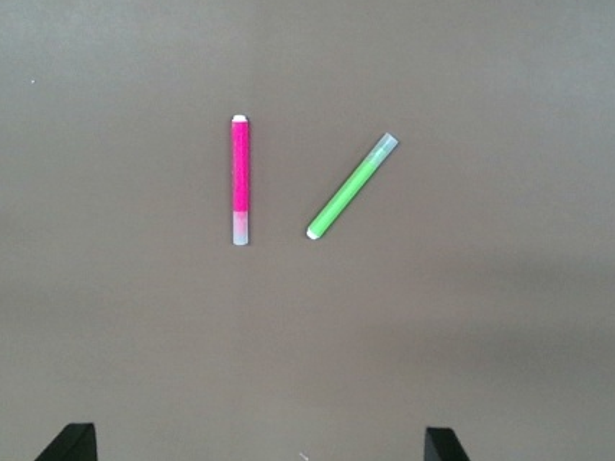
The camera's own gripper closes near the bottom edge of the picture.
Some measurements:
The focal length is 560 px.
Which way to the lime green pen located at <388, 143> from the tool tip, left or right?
right

